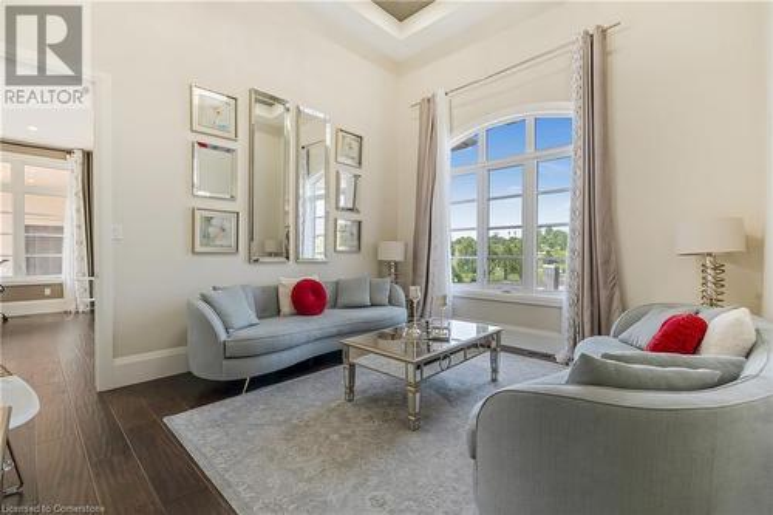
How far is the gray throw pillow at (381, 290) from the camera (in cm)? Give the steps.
Edge pixels: (380, 278), (380, 306)
Real size ≈ 32.8 cm
Size in the image = 306 − 278 = 28 px
Focal length ≈ 360 px
Depth = focal length × real size / size in the image = 360 × 32.8 / 28 = 421.7 cm
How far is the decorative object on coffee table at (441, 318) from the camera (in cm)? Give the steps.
Edge pixels: (441, 295), (441, 341)
Real size ≈ 36.6 cm
Size in the image = 341 − 295 = 46 px
Depth = focal length × real size / size in the image = 360 × 36.6 / 46 = 286.4 cm
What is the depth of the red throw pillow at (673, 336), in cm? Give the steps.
Edge pixels: (646, 349), (707, 323)
Real size ≈ 34.8 cm
Size in the image = √((707 − 646)² + (349 − 323)²) = 66 px
Depth = focal length × real size / size in the image = 360 × 34.8 / 66 = 189.8 cm
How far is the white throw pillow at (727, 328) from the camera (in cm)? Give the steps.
Edge pixels: (702, 340), (756, 340)
Real size ≈ 25.2 cm
Size in the image = 756 − 702 = 54 px
Depth = focal length × real size / size in the image = 360 × 25.2 / 54 = 168.0 cm
